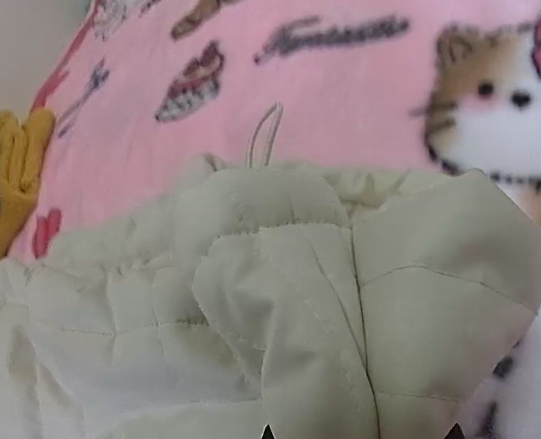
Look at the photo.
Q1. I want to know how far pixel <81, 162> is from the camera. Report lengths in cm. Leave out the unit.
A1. 57.6

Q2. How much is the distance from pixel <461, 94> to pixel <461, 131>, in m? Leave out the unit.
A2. 0.030

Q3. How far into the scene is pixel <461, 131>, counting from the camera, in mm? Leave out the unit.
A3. 227

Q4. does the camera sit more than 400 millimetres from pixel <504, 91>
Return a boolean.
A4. false

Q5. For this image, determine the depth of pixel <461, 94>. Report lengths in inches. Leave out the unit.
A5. 9.4

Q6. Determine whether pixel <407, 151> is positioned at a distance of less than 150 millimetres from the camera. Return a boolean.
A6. false

